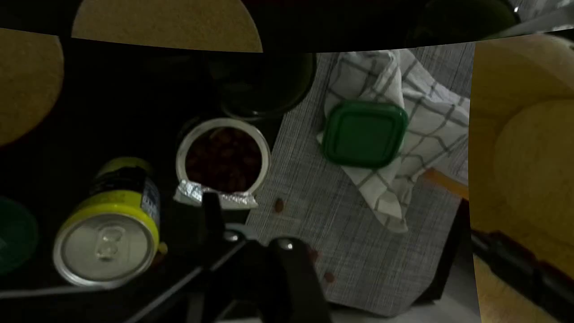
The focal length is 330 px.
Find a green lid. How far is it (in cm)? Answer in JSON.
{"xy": [373, 145], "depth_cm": 34.3}
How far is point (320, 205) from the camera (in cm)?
37.8
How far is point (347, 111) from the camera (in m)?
0.332
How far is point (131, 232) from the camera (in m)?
0.228
